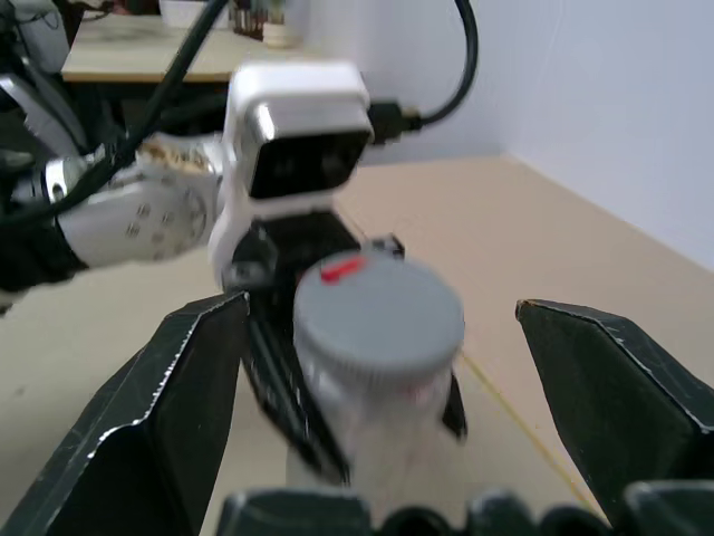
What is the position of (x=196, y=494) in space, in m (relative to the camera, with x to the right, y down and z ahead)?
(-0.025, 0.036, 0.069)

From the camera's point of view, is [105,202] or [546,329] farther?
[105,202]

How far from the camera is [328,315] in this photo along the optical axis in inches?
4.64

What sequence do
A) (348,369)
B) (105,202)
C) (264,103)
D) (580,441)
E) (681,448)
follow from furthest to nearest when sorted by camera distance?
(105,202), (264,103), (348,369), (580,441), (681,448)

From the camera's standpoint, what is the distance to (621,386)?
6.8cm

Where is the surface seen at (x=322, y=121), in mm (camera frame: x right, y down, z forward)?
(-10, -48, 143)

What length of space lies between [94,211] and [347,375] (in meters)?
0.16

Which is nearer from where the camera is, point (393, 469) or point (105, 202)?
point (393, 469)

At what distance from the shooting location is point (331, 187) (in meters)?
0.18

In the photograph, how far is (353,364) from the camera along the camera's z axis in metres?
0.11

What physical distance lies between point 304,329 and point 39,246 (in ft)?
0.55

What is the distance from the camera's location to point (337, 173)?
170 millimetres

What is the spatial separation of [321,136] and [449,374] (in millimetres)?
85

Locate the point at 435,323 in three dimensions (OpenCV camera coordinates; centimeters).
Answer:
(2.3, 1.5, 12.1)

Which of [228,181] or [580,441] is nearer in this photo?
[580,441]

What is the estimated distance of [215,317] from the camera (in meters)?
0.08

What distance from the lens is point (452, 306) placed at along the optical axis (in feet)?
0.42

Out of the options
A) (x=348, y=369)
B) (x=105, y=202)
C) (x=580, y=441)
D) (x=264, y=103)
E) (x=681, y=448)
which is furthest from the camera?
(x=105, y=202)

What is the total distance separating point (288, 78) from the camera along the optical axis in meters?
0.14

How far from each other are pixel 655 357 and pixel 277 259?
0.12 meters

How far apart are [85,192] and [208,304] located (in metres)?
0.12

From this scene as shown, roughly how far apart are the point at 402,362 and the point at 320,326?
23mm

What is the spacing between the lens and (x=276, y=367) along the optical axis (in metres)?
0.14
